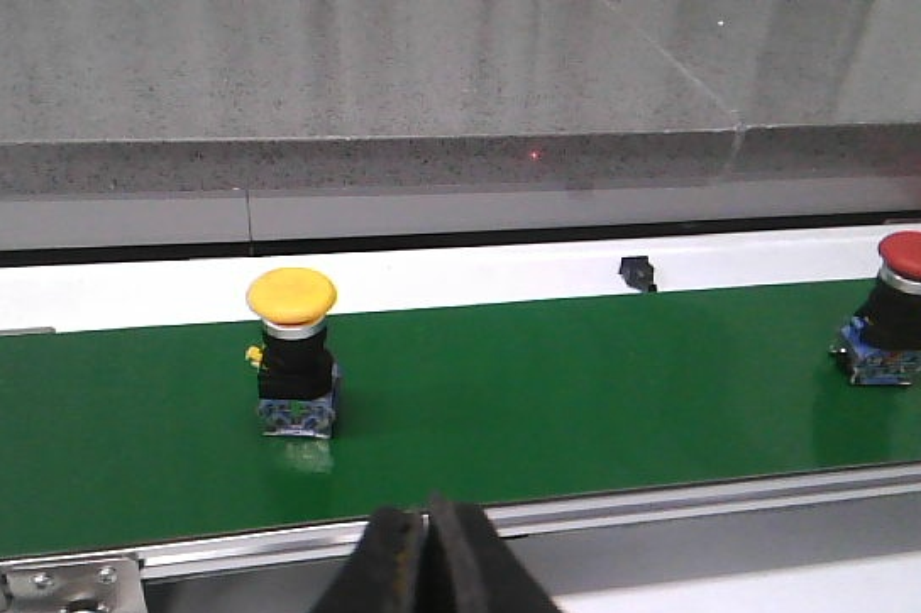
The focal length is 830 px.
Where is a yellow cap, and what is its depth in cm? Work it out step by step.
Location: (286, 295)
Opposite edges: (248, 296), (336, 296)
Size in pixels = 336 − 248 = 88 px
Physical size ≈ 3.7 cm
Depth = focal length × physical size / size in pixels = 830 × 3.7 / 88 = 34.9 cm
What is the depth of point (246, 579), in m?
0.41
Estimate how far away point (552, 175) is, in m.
0.64
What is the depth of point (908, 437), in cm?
40.5
